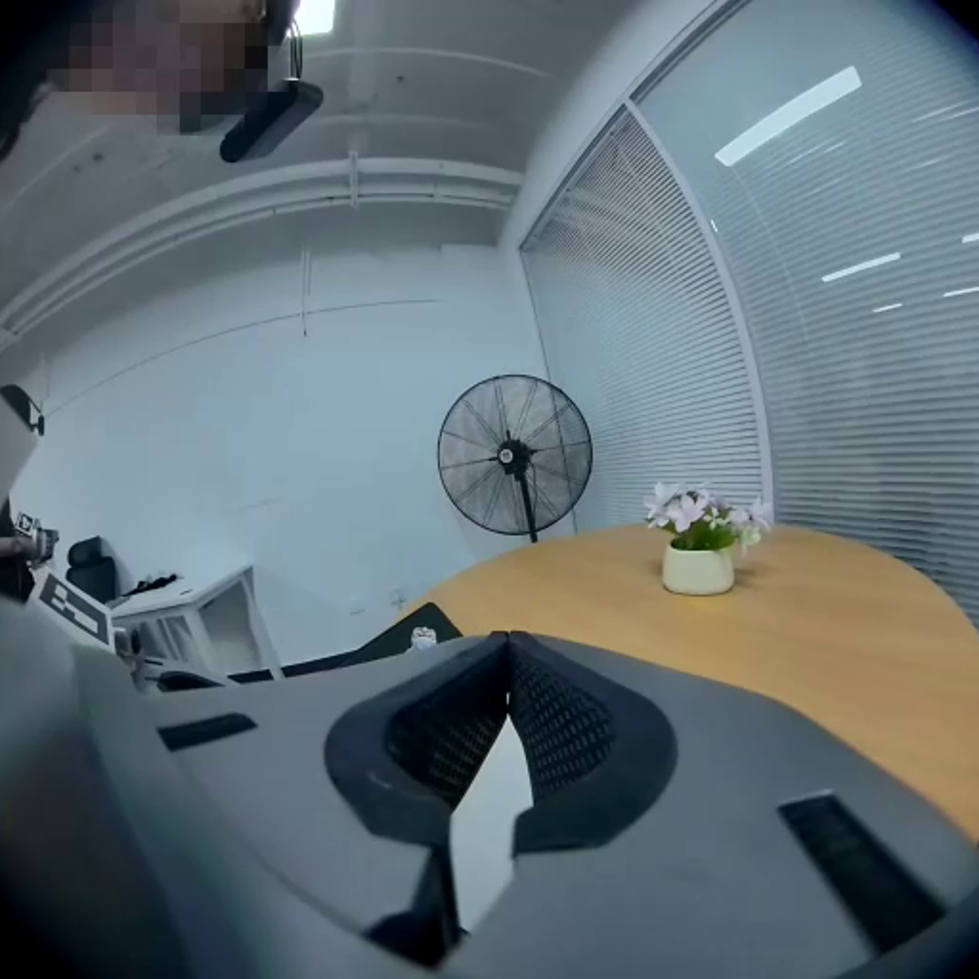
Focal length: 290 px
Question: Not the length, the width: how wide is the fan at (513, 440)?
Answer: 761 mm

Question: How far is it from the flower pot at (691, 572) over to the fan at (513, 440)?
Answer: 1074 mm

